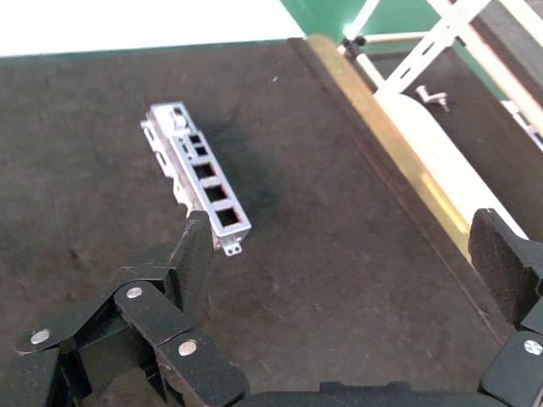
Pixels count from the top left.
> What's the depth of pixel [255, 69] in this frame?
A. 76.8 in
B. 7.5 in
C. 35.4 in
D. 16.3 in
D.
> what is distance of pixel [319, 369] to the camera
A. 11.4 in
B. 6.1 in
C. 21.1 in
A.
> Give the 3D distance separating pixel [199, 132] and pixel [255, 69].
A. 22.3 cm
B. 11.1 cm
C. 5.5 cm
B.
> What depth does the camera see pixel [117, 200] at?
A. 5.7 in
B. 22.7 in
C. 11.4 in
C.
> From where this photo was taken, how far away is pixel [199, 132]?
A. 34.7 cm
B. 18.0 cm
A.
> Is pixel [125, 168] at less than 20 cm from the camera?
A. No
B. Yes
A.
